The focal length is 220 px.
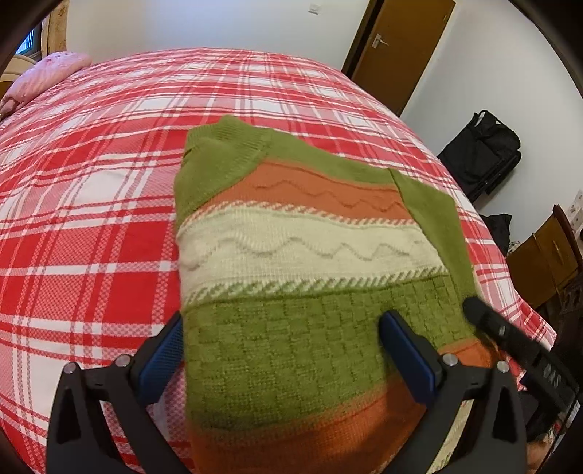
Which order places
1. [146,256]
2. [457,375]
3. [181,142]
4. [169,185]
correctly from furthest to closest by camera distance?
[181,142]
[169,185]
[146,256]
[457,375]

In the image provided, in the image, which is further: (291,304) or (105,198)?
(105,198)

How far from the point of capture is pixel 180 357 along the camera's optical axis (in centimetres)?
8.5

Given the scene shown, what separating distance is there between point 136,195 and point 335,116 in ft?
1.09

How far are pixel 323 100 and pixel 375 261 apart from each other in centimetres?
39.5

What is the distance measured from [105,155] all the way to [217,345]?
8.35 inches

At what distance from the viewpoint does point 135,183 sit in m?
0.14

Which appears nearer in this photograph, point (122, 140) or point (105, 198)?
point (105, 198)

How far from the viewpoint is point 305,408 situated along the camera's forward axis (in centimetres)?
7.1

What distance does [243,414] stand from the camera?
0.212 ft

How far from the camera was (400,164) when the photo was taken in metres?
0.29

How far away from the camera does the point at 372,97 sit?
51.2 cm

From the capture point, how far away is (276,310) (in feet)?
0.29

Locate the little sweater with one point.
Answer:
(306, 255)

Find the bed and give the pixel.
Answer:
(91, 164)

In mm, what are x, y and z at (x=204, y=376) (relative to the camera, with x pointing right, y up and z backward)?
(-29, -46, -69)

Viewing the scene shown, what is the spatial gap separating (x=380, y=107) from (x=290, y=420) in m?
0.65

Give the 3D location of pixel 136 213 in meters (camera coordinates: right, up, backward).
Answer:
(-0.102, 0.025, -0.128)

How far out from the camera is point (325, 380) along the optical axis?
79mm
